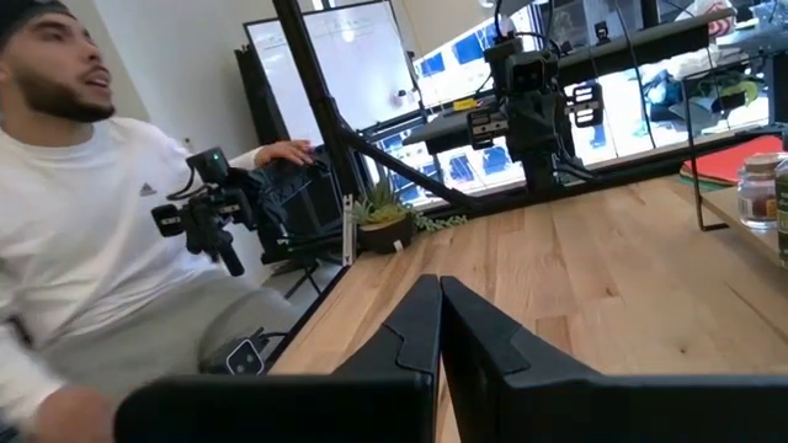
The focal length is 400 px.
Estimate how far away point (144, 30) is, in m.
2.258
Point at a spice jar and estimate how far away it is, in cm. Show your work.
Position in the image: (756, 172)
Opposite edges: (753, 228), (763, 155)
Span in pixels = sqrt((763 - 753)^2 + (228 - 155)^2) = 74 px
Physical span: about 6.8 cm
Distance from the camera = focal length * physical span / span in pixels = 400 * 6.8 / 74 = 36.8 cm
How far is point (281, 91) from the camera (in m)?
2.427
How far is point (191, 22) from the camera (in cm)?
246.0
